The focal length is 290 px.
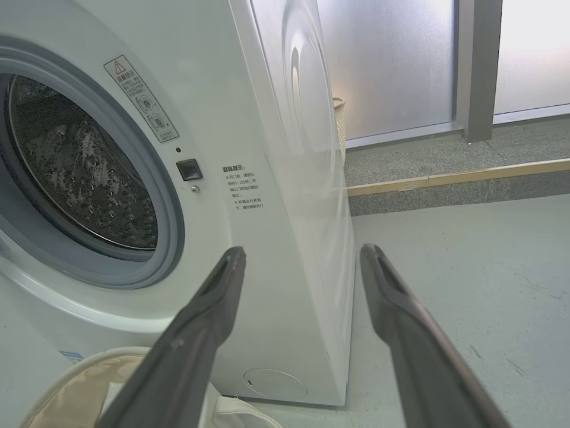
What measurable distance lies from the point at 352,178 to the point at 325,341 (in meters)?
0.710

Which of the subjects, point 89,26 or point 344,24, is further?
point 344,24

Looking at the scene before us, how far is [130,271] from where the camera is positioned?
456 millimetres

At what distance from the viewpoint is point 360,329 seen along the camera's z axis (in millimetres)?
623

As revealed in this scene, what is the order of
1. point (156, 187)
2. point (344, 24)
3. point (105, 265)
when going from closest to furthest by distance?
point (156, 187)
point (105, 265)
point (344, 24)

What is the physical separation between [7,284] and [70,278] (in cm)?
12.9

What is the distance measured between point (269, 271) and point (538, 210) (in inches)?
34.70

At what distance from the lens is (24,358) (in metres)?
0.832

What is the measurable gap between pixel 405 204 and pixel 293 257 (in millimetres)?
749

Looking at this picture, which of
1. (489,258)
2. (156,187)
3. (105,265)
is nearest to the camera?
(156,187)

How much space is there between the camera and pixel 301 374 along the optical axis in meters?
0.440

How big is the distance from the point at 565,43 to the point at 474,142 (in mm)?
409

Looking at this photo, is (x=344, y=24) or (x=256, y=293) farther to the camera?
(x=344, y=24)

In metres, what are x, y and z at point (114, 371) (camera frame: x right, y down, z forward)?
(-0.290, 0.268, 0.506)

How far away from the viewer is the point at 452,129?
1044mm

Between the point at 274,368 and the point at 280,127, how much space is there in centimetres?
36.0

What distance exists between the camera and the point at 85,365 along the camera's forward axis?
0.488m

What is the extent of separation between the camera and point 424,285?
68.5cm

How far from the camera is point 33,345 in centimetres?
87.3

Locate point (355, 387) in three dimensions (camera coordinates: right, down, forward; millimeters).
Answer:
(128, 314, 522)

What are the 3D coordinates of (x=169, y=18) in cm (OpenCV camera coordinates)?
(-8.5, -14.3, 21.4)

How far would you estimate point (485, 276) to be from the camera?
2.165 feet

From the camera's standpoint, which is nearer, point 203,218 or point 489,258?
point 203,218
